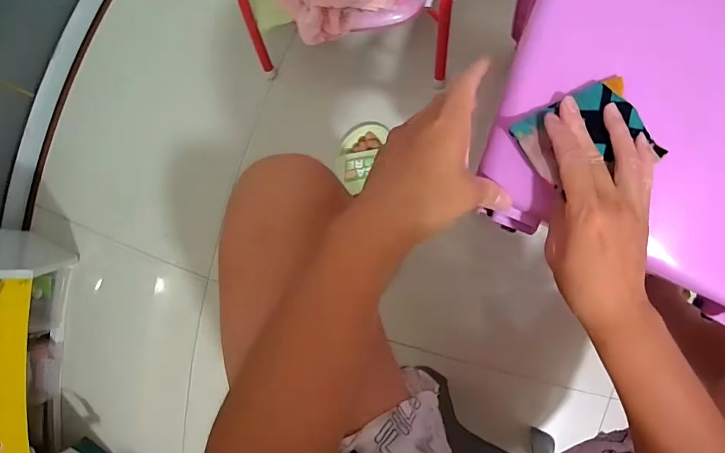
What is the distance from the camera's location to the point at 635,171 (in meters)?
0.269

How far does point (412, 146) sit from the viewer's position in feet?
0.933

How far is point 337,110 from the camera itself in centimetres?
82.9

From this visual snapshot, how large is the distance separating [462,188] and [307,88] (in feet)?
2.105

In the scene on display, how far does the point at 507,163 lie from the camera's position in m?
0.329

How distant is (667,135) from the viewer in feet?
0.915

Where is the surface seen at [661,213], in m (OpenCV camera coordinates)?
(0.220, -0.013, 0.289)

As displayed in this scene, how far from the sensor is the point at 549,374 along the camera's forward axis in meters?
0.821

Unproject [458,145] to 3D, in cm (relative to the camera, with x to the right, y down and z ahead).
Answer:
(6.0, -5.2, 28.3)

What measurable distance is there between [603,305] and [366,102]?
650 mm

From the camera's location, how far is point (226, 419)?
10.95 inches

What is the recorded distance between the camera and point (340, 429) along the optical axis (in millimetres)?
290

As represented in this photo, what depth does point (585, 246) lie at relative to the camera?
10.18 inches

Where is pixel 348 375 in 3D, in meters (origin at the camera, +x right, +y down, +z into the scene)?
(-0.012, 0.095, 0.289)
